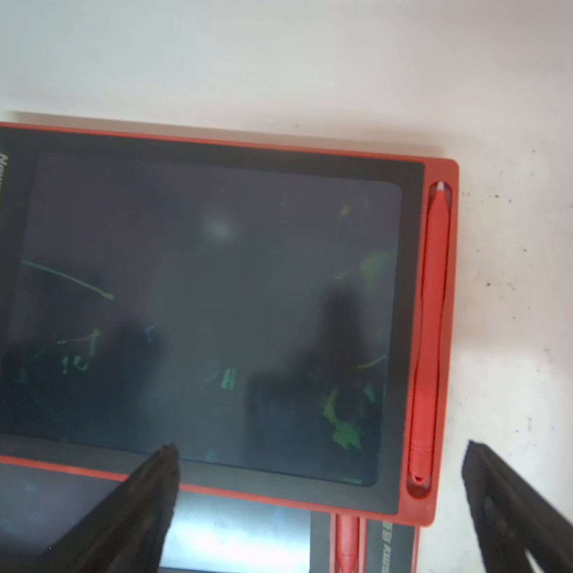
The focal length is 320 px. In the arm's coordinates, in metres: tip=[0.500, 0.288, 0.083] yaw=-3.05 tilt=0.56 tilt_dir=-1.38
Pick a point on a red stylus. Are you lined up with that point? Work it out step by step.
Red stylus: at (438, 216)
Spot straight below the gripper: (326, 422)
Error right in the image ≈ 0.047 m
Error up in the image ≈ 0.080 m
Image right, in the arm's axes = (cos(yaw), sin(yaw)) = (cos(-3.05), sin(-3.05)) = (-0.996, -0.091)
Image up, in the arm's axes = (-sin(yaw), cos(yaw)) = (0.091, -0.996)
Move = error right · image right + error up · image up = 0.047 · (-0.996, -0.091) + 0.080 · (0.091, -0.996) = (-0.040, -0.084) m
Goal = tip + move = (0.500, 0.288) + (-0.040, -0.084) = (0.460, 0.204) m
Distance to move = √((-0.040)² + (-0.084)²) = 0.093 m
Lined up (within 0.02 m)? 0.093 ≥ 0.02, so no
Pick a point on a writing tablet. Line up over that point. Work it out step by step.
Writing tablet: at (192, 285)
Spot straight below the gripper: (326, 422)
Error right in the image ≈ -0.061 m
Error up in the image ≈ 0.053 m
Image right, in the arm's axes = (cos(yaw), sin(yaw)) = (cos(-3.05), sin(-3.05)) = (-0.996, -0.091)
Image up, in the arm's axes = (-sin(yaw), cos(yaw)) = (0.091, -0.996)
Move = error right · image right + error up · image up = -0.061 · (-0.996, -0.091) + 0.053 · (0.091, -0.996) = (0.066, -0.047) m
Goal = tip + move = (0.500, 0.288) + (0.066, -0.047) = (0.566, 0.241) m
Distance to move = √(0.066² + (-0.047)²) = 0.081 m
Lined up before the move (within 0.02 m)? 0.081 ≥ 0.02, so no
